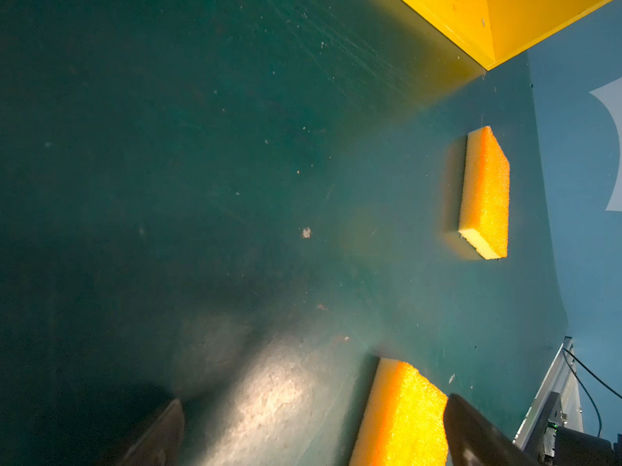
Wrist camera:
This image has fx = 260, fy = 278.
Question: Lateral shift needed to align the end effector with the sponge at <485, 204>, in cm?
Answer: right 17.1 cm

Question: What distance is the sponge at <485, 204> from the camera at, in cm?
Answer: approximately 25.4 cm

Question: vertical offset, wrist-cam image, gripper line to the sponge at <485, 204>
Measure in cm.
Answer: up 1.3 cm

